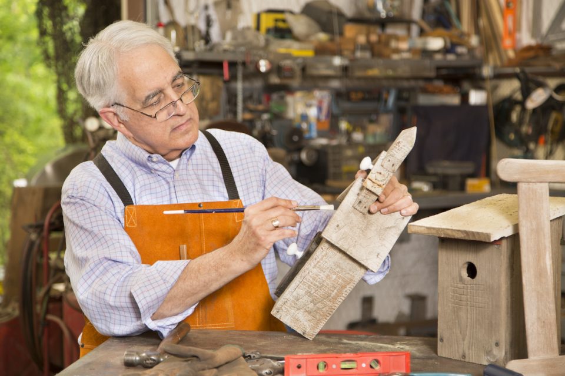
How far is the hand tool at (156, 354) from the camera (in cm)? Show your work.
Edge pixels: (123, 363), (190, 329)
Physical size across the view ≈ 17.5 cm
Apparent size = sqrt((190 - 123)^2 + (363 - 329)^2) = 75 px
Focal length ≈ 690 px
Distance from the camera = focal length * physical size / apparent size = 690 * 17.5 / 75 = 161.0 cm
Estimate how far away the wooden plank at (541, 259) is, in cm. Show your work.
Edge pixels: (531, 183), (544, 357)
Physical size across the view ≈ 39.3 cm
Apparent size = sqrt((544 - 531)^2 + (357 - 183)^2) = 174 px
Distance from the camera = focal length * physical size / apparent size = 690 * 39.3 / 174 = 155.8 cm
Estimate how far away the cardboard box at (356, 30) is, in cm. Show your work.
Edge pixels: (343, 29), (370, 31)
Physical size across the view ≈ 21.5 cm
Apparent size = sqrt((370 - 343)^2 + (31 - 29)^2) = 27 px
Distance from the camera = focal length * physical size / apparent size = 690 * 21.5 / 27 = 549.4 cm
